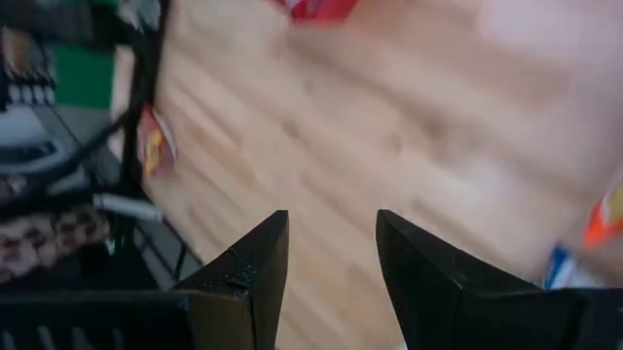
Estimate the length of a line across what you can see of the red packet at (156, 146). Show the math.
Physical size ≈ 13.2 cm
Edges: (156, 113), (156, 175)
Apparent size = 175 − 113 = 62 px
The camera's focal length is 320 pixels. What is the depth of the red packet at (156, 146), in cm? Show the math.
Distance = focal length × physical size / apparent size = 320 × 13.2 / 62 = 68.1 cm
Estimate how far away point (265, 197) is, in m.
0.53
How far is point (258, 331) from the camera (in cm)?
6.7
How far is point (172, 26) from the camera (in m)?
0.61
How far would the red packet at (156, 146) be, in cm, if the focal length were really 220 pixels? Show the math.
Distance = focal length × physical size / apparent size = 220 × 13.2 / 62 = 46.8 cm
